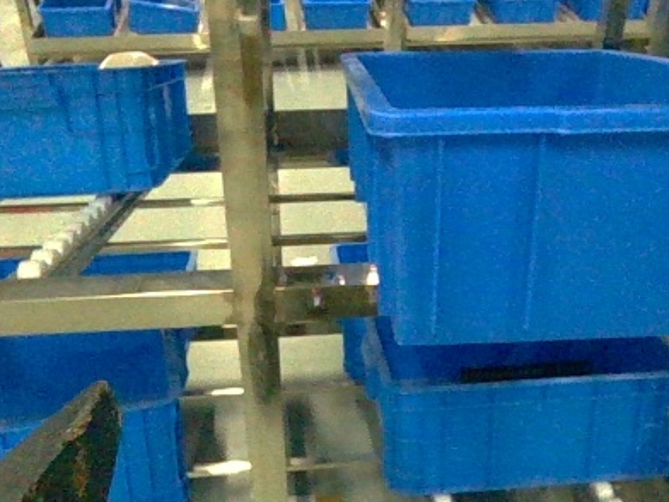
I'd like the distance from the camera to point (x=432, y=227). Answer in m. 0.458 metres
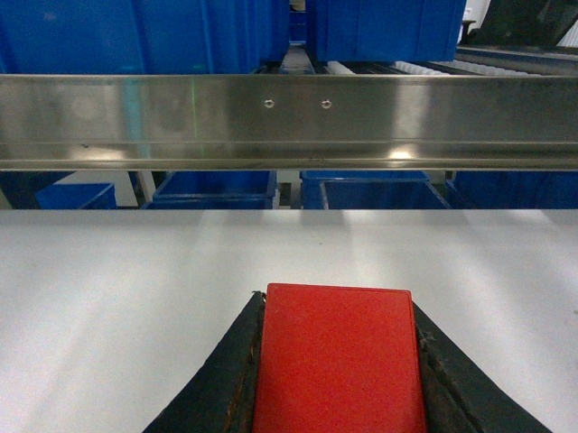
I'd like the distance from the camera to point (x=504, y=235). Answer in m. 0.447 metres
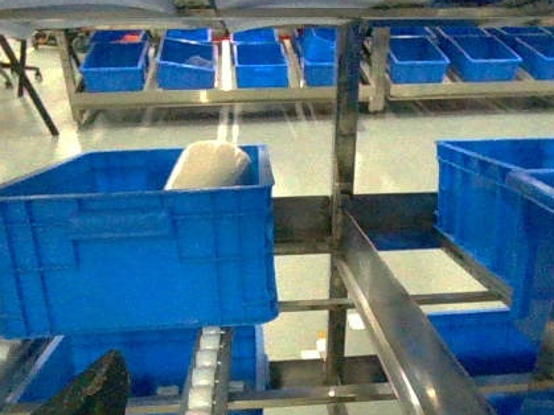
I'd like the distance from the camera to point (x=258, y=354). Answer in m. 1.097 metres
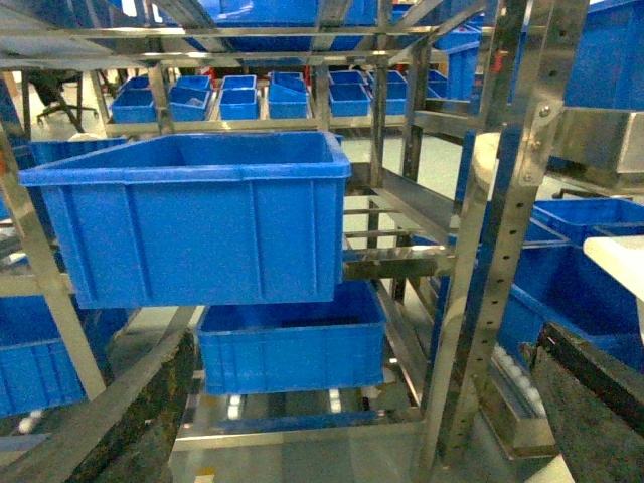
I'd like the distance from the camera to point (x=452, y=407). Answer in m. 0.939 metres
